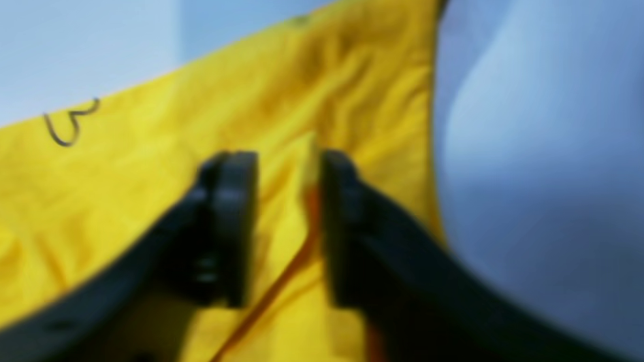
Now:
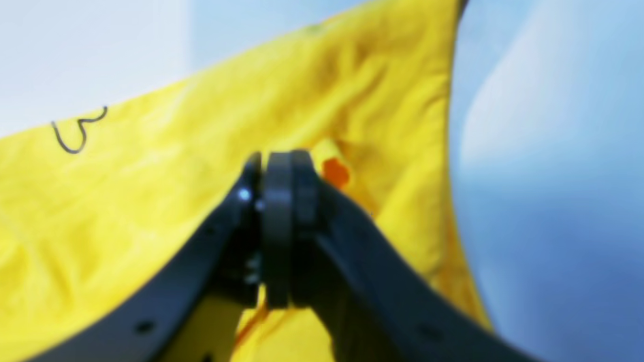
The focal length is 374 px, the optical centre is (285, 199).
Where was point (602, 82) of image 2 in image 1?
[585, 73]
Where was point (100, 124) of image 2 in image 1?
[92, 117]
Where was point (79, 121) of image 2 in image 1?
[71, 113]
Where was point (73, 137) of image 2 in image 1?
[65, 130]
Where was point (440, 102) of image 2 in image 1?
[424, 93]
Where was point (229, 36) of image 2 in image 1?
[217, 28]
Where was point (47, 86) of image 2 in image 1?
[36, 79]
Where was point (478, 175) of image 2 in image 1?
[462, 166]
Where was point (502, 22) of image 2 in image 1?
[487, 12]
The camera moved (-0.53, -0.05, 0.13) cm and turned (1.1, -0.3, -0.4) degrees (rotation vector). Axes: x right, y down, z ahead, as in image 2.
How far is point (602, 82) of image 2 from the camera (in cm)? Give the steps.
Match in image 1: (585, 73)
Lens distortion: small
Corrected for the turn = (585, 73) rotated by (-1.1, 0.3, 0.4) degrees = (587, 83)
Disparity in x = 587 − 602 = -15 px
Pixels from centre = 587 − 285 = 302 px
Depth = (focal length × move right − pixels from centre × move ahead) ÷ disparity = (374 × (-0.53) − 302 × 0.13) ÷ (-15) = (-198.22 − 39.26) ÷ (-15) = -237.48 ÷ (-15) = 15.8 cm
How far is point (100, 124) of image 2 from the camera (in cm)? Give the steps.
Match in image 1: (92, 117)
Lens distortion: small
Corrected for the turn = (92, 117) rotated by (-1.1, 0.3, 0.4) degrees = (96, 123)
Disparity in x = 96 − 100 = -4 px, too small to triangulate
Depth by eye ≈ 24.1 cm
